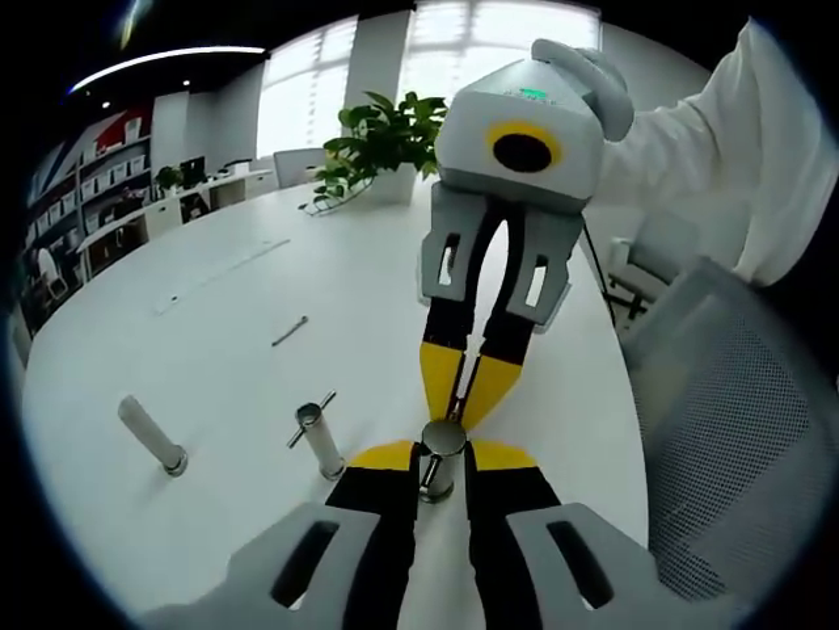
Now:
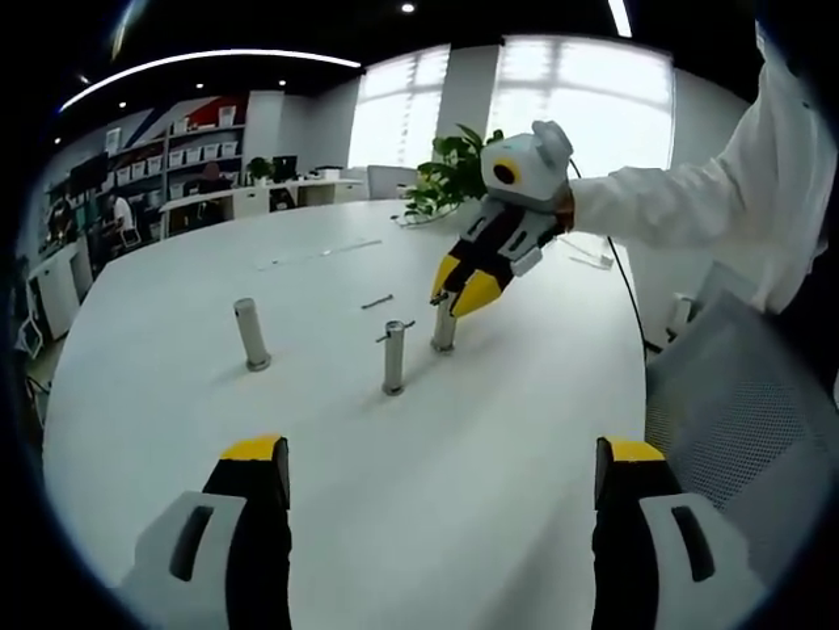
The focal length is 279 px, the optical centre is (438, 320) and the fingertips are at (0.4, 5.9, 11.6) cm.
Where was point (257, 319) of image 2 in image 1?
[149, 419]
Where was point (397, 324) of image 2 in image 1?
[311, 414]
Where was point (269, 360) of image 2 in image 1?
[184, 457]
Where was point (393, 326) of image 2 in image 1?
[307, 419]
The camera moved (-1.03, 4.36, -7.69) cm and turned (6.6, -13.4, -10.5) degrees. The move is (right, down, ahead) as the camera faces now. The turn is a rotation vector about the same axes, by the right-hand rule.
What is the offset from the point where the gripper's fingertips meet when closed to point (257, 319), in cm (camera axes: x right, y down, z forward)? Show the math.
In image 1: (149, 419)
Lens distortion: too large to triangulate
Depth ≈ 20.6 cm
Right of the camera ≈ -15.8 cm
Down from the camera ≈ -0.1 cm
Offset = (right, down, depth) - fingertips = (-15.8, -0.1, 20.6) - (0.4, 5.9, 11.6) = (-16.2, -6.0, 9.0) cm
If I closed now, would that point be between the fingertips? no
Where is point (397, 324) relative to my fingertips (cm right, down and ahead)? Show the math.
In image 1: (311, 414)
Lens distortion: large, but it mostly cancels out here
With the camera's turn undone = (311, 414) rotated by (-6.6, 13.4, 10.5) degrees = (363, 424)
Shift in y = 424 - 324 = 100 px
Pixels from centre = 424 - 320 = 104 px
Depth = (focal length * move down - pixels from centre * move ahead) / shift = (279 * 4.36 - 104 * (-7.69)) / 100 = (1216.44 - (-799.76)) / 100 = 2016.2 / 100 = 20.2 cm
Right of the camera = (x - centre x) * depth / focal length = (397 - 438) * 20.2 / 279 = -3.0 cm
Down from the camera = (y - centre y) * depth / focal length = (324 - 320) * 20.2 / 279 = 0.3 cm
Offset = (right, down, depth) - fingertips = (-3.0, 0.3, 20.2) - (0.4, 5.9, 11.6) = (-3.4, -5.6, 8.6) cm
If I closed now, would that point be between the fingertips? no
